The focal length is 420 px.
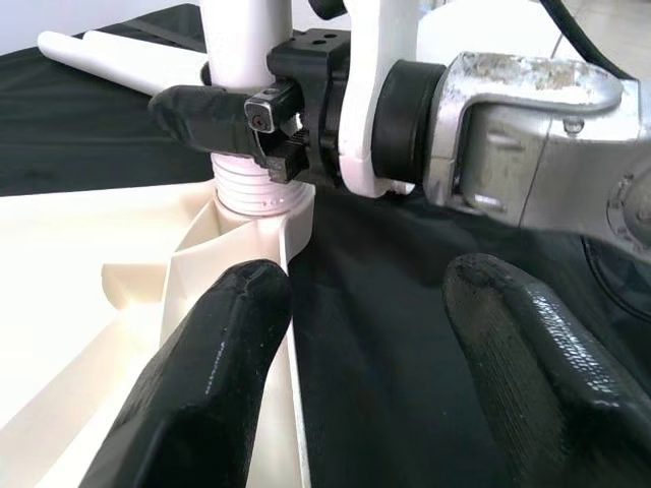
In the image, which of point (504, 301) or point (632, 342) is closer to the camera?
point (504, 301)

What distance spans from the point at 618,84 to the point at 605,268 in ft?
0.592

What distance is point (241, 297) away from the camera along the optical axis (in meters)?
0.076

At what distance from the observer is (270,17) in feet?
0.523

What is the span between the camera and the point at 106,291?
0.727 ft

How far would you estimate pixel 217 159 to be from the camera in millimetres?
213

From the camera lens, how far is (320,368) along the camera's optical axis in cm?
21.6

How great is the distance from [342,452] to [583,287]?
0.181 m

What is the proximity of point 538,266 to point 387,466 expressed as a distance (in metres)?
0.159

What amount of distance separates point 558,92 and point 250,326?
0.366 ft

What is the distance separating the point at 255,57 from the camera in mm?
166

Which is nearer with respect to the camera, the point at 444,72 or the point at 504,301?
the point at 504,301

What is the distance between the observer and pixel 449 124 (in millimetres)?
132

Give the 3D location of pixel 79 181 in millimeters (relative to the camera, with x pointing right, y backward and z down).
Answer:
(-195, -323, -49)

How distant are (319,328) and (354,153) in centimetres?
11.9

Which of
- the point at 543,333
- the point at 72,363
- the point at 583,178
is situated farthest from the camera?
the point at 72,363

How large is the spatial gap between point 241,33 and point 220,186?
0.087 m

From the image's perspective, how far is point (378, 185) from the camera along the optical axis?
0.161 metres

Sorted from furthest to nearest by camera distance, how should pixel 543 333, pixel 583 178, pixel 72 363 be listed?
pixel 72 363, pixel 583 178, pixel 543 333

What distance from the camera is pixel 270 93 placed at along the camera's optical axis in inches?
6.02

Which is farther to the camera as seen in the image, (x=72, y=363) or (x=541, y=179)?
(x=72, y=363)

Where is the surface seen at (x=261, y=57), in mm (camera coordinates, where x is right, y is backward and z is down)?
(-27, -167, -75)

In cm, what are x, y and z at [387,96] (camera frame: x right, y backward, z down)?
(2.0, -14.1, -5.0)
